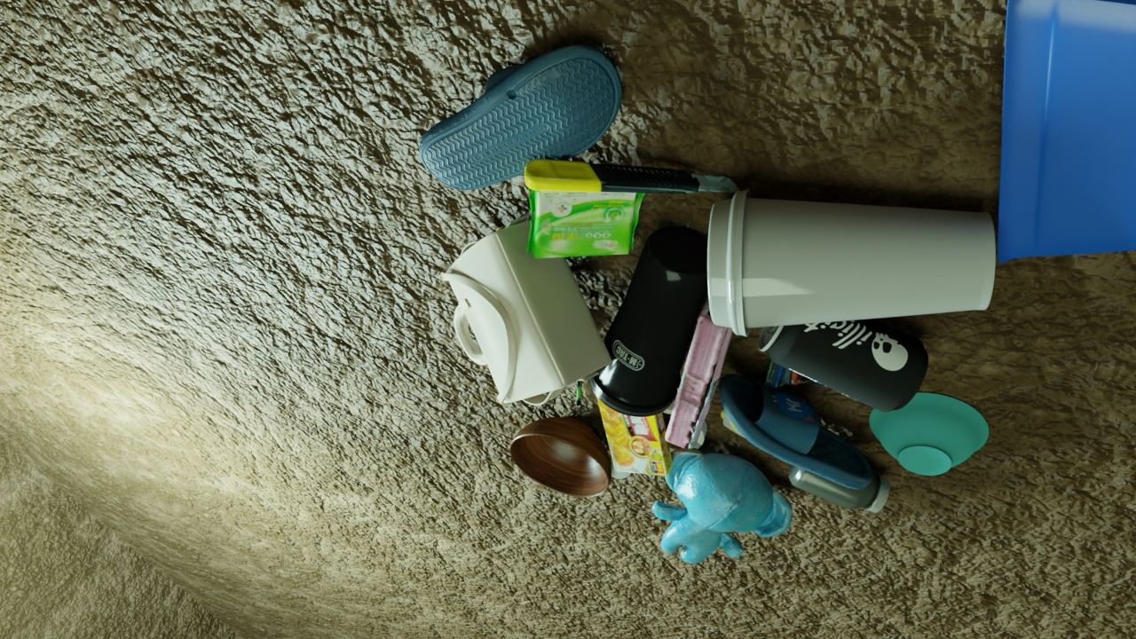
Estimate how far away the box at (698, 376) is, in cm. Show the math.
Edges: (708, 308), (666, 442)
True span across the view: about 15.2 cm
Apparent span = sqrt((708 - 666)^2 + (442 - 308)^2) = 140 px
Focal length: about 810 px
Depth = focal length * true span / apparent span = 810 * 15.2 / 140 = 87.9 cm
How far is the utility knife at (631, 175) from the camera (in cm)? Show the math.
Edges: (524, 174), (734, 182)
True span across the view: about 19.3 cm
Apparent span = sqrt((734 - 524)^2 + (182 - 174)^2) = 210 px
Depth = focal length * true span / apparent span = 810 * 19.3 / 210 = 74.4 cm
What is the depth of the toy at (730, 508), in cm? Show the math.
Edges: (652, 509), (792, 509)
True span across the view: about 18.8 cm
Apparent span = 792 - 652 = 140 px
Depth = focal length * true span / apparent span = 810 * 18.8 / 140 = 108.8 cm
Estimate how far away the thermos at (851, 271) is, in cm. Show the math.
Edges: (706, 262), (996, 262)
True span across the view: about 25.1 cm
Apparent span = 996 - 706 = 290 px
Depth = focal length * true span / apparent span = 810 * 25.1 / 290 = 70.1 cm
